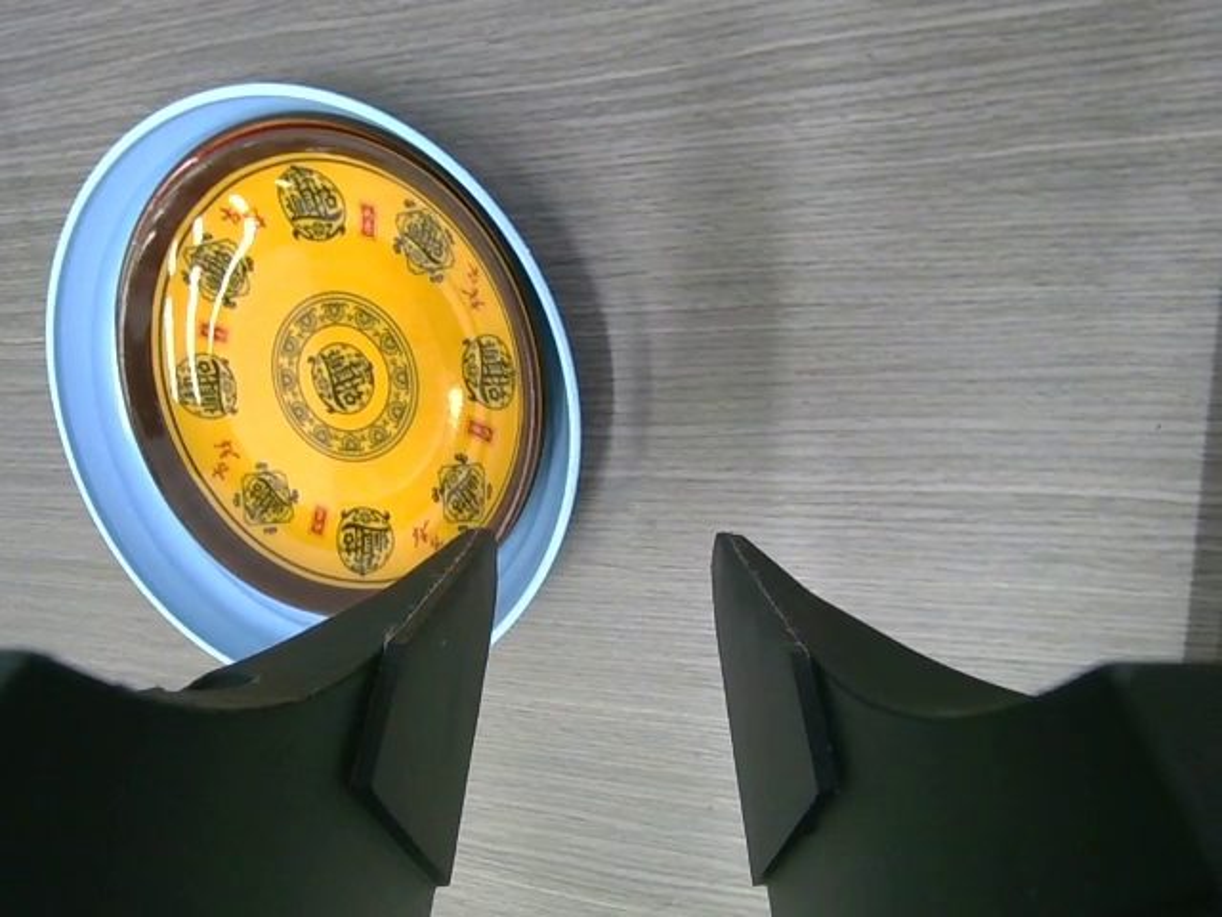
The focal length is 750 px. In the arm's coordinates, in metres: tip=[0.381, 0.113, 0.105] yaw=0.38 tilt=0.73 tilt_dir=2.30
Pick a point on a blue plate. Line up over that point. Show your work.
Blue plate: at (96, 480)
Going straight down, the gripper lands at: (688, 462)
Gap right in the image ≈ -0.214 m
Gap up in the image ≈ -0.016 m
Image right, in the arm's axes = (cos(yaw), sin(yaw)) = (cos(0.38), sin(0.38)) = (0.929, 0.371)
Image up, in the arm's axes = (-sin(yaw), cos(yaw)) = (-0.371, 0.929)
Move = gap right · image right + gap up · image up = -0.214 · (0.929, 0.371) + (-0.016) · (-0.371, 0.929) = (-0.193, -0.094) m
Goal = tip + move = (0.381, 0.113) + (-0.193, -0.094) = (0.188, 0.019) m
Length of the move = √((-0.193)² + (-0.094)²) = 0.215 m
Already lined up (within 0.02 m)? 0.215 ≥ 0.02, so no
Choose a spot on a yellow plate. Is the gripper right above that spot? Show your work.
Yellow plate: at (337, 363)
Going straight down, the gripper lands at: (688, 462)
Gap right in the image ≈ -0.111 m
Gap up in the image ≈ 0.028 m
Image right, in the arm's axes = (cos(yaw), sin(yaw)) = (cos(0.38), sin(0.38)) = (0.929, 0.371)
Image up, in the arm's axes = (-sin(yaw), cos(yaw)) = (-0.371, 0.929)
Move = gap right · image right + gap up · image up = -0.111 · (0.929, 0.371) + 0.028 · (-0.371, 0.929) = (-0.114, -0.015) m
Goal = tip + move = (0.381, 0.113) + (-0.114, -0.015) = (0.267, 0.098) m
Length of the move = √((-0.114)² + (-0.015)²) = 0.115 m
Lined up (within 0.02 m)? 0.115 ≥ 0.02, so no
